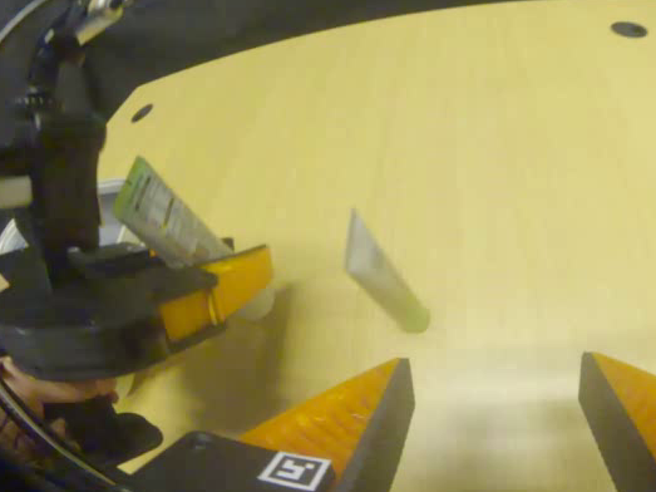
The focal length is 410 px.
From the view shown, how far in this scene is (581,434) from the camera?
0.587ft

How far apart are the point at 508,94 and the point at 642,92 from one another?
0.492ft

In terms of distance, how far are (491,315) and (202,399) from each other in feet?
0.824

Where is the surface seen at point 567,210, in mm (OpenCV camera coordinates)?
(180, -28, 261)

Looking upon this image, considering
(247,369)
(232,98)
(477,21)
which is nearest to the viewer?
(247,369)

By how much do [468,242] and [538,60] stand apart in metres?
0.285

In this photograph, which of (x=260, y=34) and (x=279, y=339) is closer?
(x=279, y=339)

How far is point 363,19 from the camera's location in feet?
2.208

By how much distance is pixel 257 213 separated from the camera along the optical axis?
15.42 inches

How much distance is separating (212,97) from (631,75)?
601mm

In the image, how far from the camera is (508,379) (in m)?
0.219

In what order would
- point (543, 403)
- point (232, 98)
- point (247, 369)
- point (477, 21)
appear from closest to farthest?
1. point (543, 403)
2. point (247, 369)
3. point (477, 21)
4. point (232, 98)

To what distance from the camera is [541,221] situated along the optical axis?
0.266m

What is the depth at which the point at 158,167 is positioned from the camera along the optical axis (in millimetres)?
533

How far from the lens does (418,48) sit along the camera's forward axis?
1.499 feet

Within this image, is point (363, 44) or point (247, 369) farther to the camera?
point (363, 44)

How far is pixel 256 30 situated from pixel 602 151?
2.537 feet

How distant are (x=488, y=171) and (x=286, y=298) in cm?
20.9

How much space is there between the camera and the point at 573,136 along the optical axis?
0.292 m

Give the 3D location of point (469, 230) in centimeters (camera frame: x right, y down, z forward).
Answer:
(10.8, -1.3, 28.9)

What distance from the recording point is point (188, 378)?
1.063 ft

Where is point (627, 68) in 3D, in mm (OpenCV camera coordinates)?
(319, -225, 305)

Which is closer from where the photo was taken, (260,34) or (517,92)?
(517,92)
